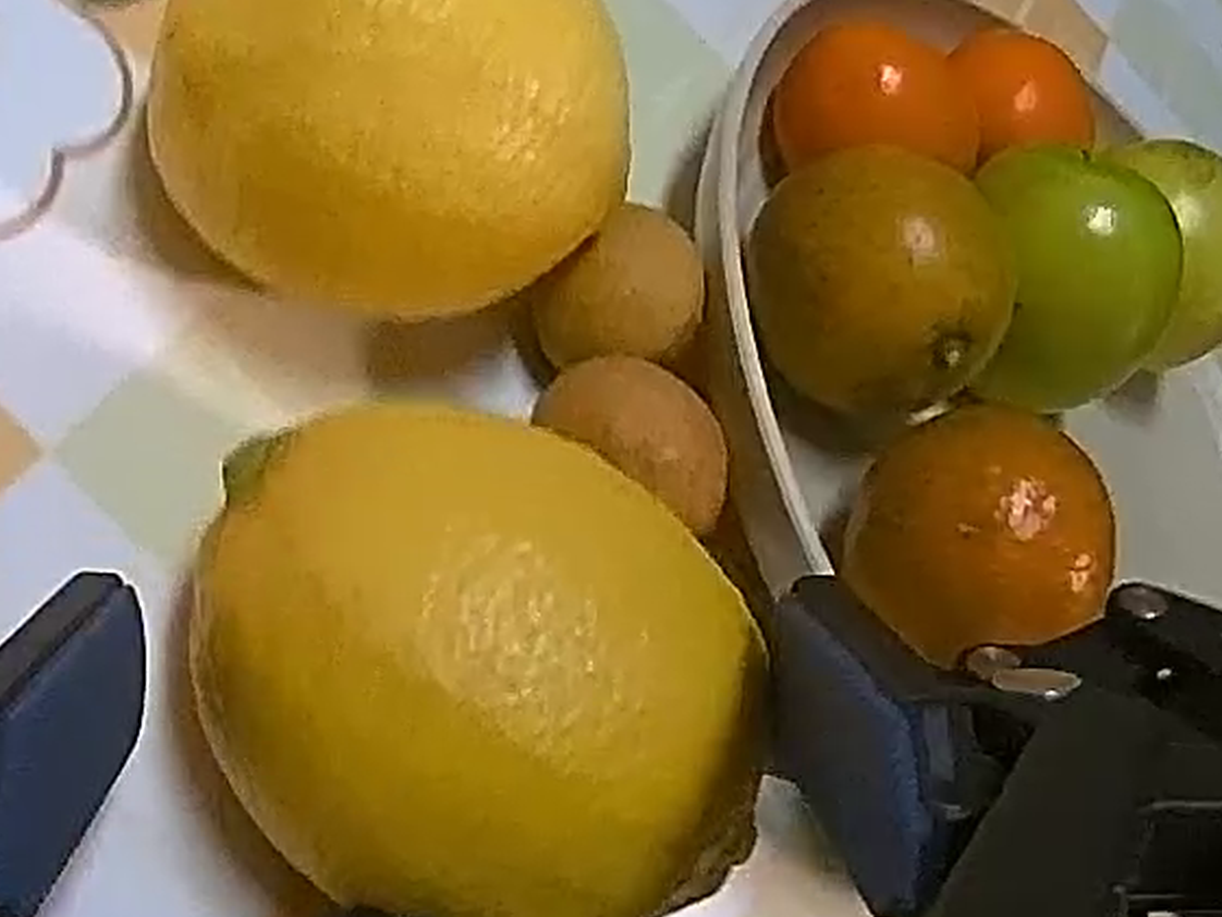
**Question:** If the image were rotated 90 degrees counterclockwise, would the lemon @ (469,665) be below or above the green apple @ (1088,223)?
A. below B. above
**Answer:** A

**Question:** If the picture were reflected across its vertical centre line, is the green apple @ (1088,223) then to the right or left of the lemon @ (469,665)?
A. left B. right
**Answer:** A

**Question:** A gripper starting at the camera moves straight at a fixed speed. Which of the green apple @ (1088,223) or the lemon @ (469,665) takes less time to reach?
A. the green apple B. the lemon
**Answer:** B

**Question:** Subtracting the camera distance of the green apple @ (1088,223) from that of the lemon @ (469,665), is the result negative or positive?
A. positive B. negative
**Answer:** B

